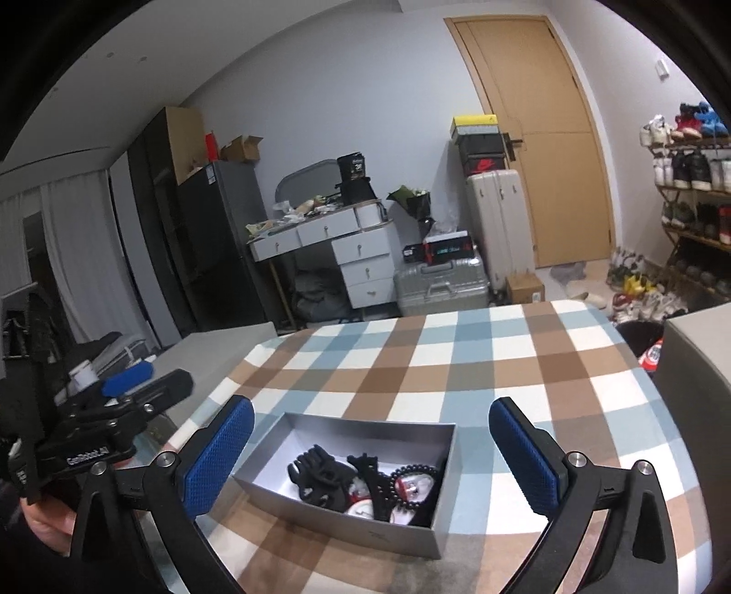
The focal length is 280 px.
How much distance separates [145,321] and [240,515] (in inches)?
131.56

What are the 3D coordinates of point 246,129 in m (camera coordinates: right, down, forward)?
(-1.115, -1.655, 1.898)

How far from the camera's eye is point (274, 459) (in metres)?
0.253

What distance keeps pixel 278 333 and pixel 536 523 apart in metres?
2.120

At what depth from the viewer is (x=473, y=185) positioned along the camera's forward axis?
1.326 m

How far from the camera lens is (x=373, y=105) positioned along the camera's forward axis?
1647mm

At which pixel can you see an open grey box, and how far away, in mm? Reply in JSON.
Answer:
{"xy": [366, 425], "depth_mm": 244}

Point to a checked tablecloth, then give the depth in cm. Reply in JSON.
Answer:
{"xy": [457, 366], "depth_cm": 38.9}

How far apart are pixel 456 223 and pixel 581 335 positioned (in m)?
1.350

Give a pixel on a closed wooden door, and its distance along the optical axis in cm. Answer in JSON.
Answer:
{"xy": [539, 137], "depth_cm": 146.5}

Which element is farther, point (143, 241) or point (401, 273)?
point (143, 241)

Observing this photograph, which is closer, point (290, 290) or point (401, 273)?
point (401, 273)

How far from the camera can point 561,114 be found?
4.311 feet

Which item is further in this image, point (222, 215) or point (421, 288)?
point (222, 215)

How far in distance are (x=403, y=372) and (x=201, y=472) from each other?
1.200 feet

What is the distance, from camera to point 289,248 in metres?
1.752

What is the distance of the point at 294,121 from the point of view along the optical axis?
180.5 centimetres

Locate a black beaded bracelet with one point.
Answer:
(414, 480)

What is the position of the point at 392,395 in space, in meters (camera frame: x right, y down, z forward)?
(0.026, 0.106, 0.372)

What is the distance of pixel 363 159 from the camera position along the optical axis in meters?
1.507

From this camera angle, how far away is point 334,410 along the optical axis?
1.215 feet
